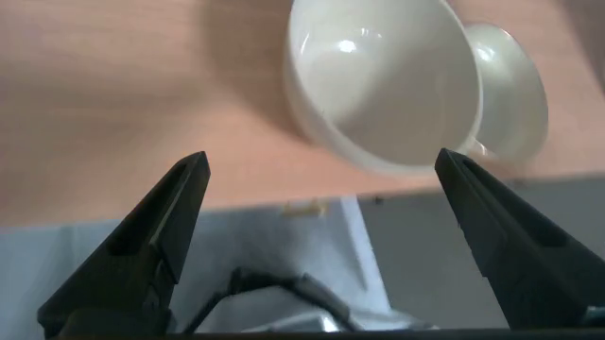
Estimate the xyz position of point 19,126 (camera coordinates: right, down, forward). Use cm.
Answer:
(-13.4, -2.2, 14.5)

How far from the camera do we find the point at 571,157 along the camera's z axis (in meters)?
0.33

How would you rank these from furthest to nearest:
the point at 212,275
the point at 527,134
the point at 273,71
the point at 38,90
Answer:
1. the point at 212,275
2. the point at 527,134
3. the point at 273,71
4. the point at 38,90

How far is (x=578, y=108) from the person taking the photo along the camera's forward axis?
1.176 ft

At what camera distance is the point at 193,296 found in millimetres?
856

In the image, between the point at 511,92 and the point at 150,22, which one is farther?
the point at 511,92

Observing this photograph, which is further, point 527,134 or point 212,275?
point 212,275

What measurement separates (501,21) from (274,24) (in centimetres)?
27.0

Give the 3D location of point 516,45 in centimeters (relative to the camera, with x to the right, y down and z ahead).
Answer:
(22.1, -13.2, 32.0)

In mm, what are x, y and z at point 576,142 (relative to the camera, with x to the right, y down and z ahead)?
(301, -34, 340)

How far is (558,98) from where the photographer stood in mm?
346

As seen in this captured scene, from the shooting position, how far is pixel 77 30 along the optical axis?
0.541 feet

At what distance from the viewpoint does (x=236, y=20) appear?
0.20m

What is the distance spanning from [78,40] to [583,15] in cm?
58.1

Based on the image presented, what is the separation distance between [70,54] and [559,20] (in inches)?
20.41

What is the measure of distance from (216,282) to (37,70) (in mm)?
817

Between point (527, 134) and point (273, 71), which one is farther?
point (527, 134)

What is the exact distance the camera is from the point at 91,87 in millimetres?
161

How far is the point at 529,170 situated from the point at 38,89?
377 mm

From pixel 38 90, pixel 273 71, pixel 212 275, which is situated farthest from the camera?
pixel 212 275

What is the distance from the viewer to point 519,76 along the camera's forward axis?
32.1cm

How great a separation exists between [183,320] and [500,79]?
2.882ft

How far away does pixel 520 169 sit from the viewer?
289 millimetres
